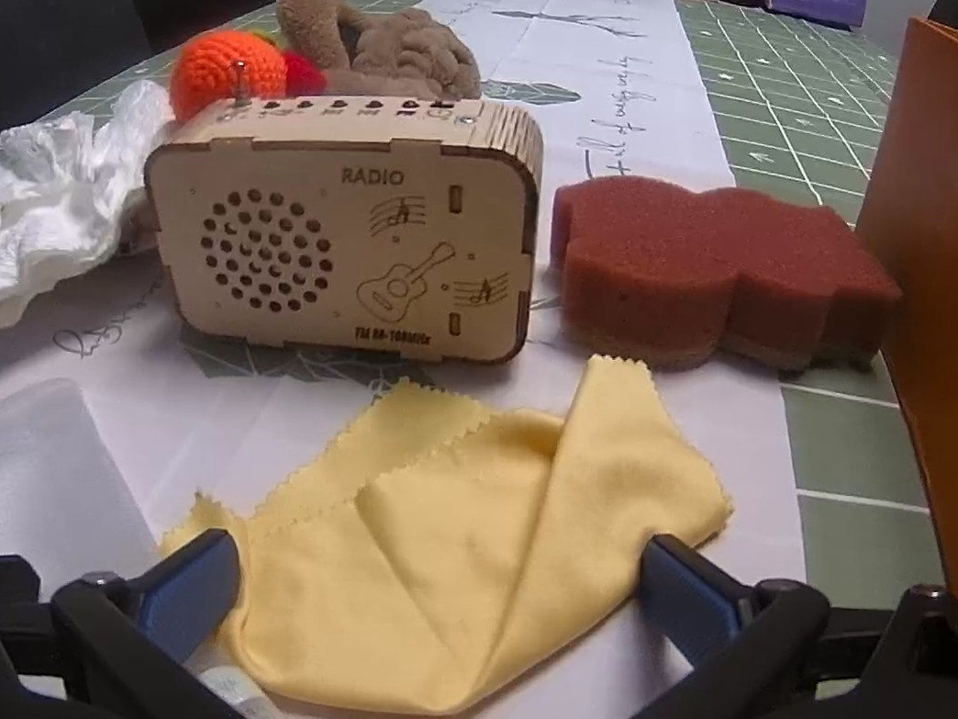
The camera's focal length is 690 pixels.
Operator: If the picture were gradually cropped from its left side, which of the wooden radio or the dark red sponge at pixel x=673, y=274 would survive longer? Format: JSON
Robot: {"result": "the dark red sponge"}
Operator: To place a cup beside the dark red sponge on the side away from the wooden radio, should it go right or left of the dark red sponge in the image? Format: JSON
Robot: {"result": "right"}
